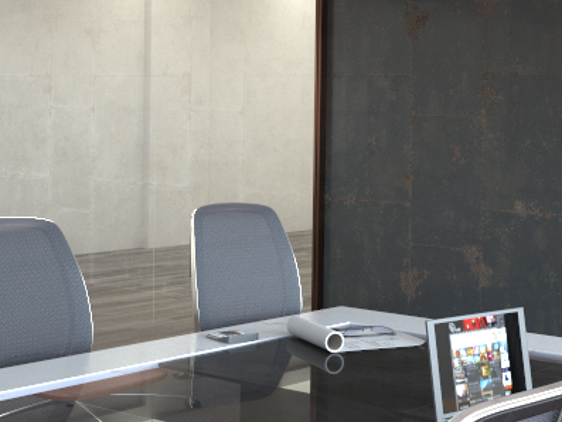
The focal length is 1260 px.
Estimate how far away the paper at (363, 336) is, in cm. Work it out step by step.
Edge pixels: (286, 326), (422, 343)
Physical span ~ 48.5 cm
Span in the image = sqrt((422 - 286)**2 + (343 - 326)**2) = 137 px
Distance = focal length * physical span / span in the image = 1260 * 48.5 / 137 = 446.1 cm
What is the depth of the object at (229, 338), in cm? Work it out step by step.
Edge pixels: (206, 336), (258, 336)
Physical span ~ 18.1 cm
Span in the image = 258 - 206 = 52 px
Distance = focal length * physical span / span in the image = 1260 * 18.1 / 52 = 438.6 cm
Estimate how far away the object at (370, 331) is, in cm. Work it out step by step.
Edge pixels: (337, 330), (394, 330)
Physical span ~ 20.7 cm
Span in the image = 394 - 337 = 57 px
Distance = focal length * physical span / span in the image = 1260 * 20.7 / 57 = 457.6 cm
